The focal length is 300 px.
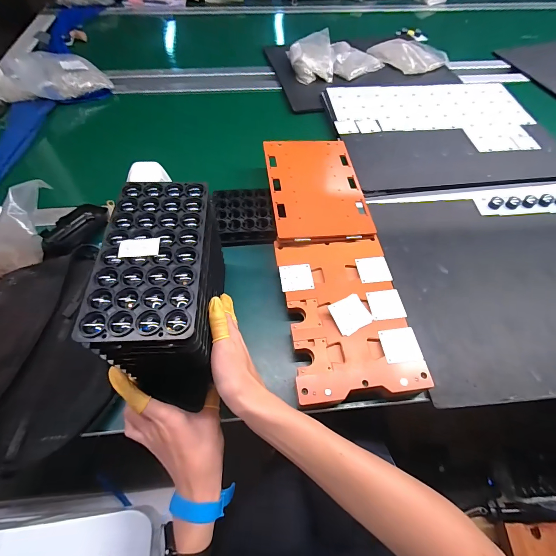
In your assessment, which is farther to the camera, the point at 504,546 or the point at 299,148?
the point at 504,546

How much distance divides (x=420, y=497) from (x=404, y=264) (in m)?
0.316

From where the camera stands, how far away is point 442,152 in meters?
0.636

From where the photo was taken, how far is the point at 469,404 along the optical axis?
1.266ft

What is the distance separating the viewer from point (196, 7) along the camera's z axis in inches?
42.37

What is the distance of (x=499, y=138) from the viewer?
0.671 metres

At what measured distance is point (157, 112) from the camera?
31.63 inches

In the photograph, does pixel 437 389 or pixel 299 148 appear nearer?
pixel 437 389

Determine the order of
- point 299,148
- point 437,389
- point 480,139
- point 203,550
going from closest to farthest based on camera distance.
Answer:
point 203,550 < point 437,389 < point 299,148 < point 480,139

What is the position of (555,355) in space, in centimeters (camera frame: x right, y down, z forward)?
(39.4, 11.0, 42.7)

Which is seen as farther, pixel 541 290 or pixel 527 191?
pixel 527 191

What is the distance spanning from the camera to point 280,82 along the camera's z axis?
2.635 feet

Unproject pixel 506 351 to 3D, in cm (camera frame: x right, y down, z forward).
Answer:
(32.3, 10.4, 42.5)

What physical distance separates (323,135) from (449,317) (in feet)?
1.758

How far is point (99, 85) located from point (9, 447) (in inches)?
31.38

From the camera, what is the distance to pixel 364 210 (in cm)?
50.6

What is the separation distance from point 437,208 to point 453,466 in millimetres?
661

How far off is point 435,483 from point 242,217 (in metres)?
0.784

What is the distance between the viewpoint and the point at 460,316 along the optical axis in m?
0.451

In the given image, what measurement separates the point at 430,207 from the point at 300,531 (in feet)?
1.943

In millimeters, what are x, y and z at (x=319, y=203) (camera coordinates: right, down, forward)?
(70, -125, 504)

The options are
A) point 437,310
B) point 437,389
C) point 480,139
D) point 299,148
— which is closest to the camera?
point 437,389

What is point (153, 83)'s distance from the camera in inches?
30.28
